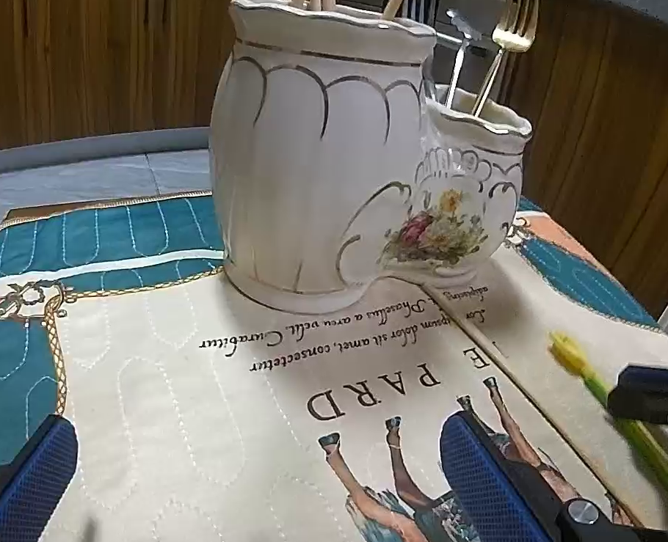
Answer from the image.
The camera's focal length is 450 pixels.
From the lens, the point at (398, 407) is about 175 mm away.
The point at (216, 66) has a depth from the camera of 1438 mm.
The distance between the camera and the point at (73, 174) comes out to 1314 mm.
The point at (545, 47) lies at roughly 585 mm from the camera.
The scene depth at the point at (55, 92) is 1200 mm.
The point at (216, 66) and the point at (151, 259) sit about 1448 mm from each other.
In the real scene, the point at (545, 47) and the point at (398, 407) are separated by 650 mm, point to point.
